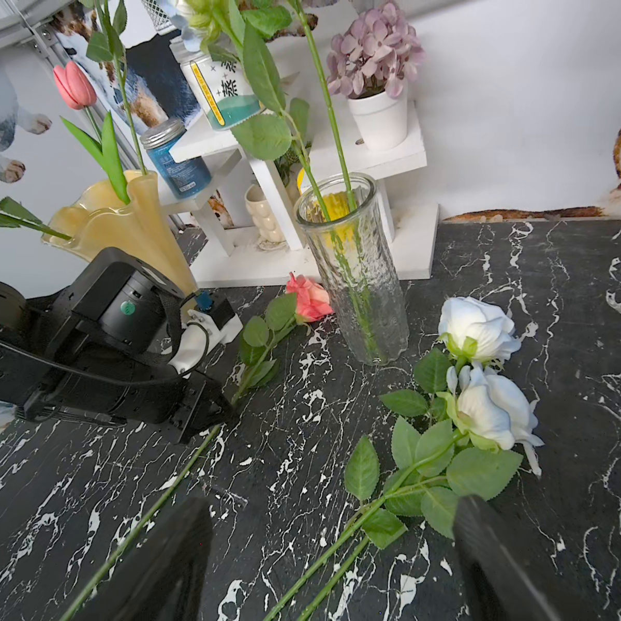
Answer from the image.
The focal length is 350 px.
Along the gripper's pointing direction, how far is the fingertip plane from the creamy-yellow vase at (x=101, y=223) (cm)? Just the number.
33.2
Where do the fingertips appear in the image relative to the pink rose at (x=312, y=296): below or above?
below
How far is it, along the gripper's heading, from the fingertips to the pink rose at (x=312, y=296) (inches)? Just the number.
15.5
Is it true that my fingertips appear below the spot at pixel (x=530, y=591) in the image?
no
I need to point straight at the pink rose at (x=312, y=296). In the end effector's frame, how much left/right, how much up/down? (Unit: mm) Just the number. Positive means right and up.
-35, -113
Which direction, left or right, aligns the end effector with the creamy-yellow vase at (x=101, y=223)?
left
